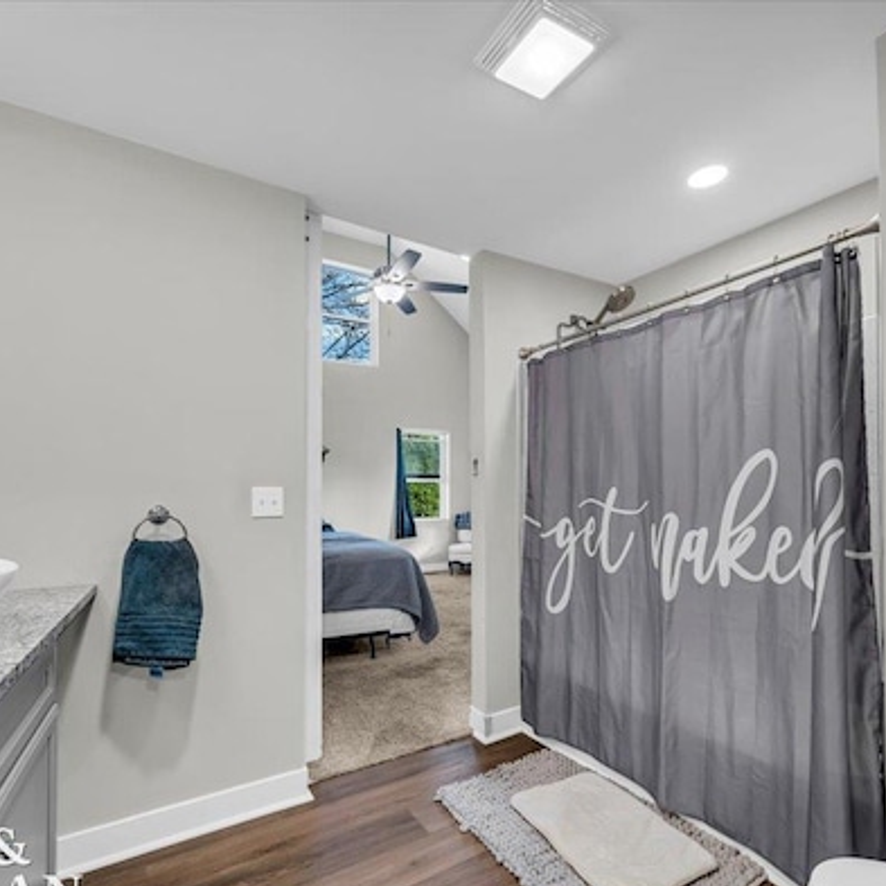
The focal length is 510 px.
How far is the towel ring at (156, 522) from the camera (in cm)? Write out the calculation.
Opposite edges: (131, 531), (188, 531)
Real size ≈ 19.4 cm
Size in pixels = 188 - 131 = 57 px
Distance = focal length × real size / size in pixels = 510 × 19.4 / 57 = 173.6 cm
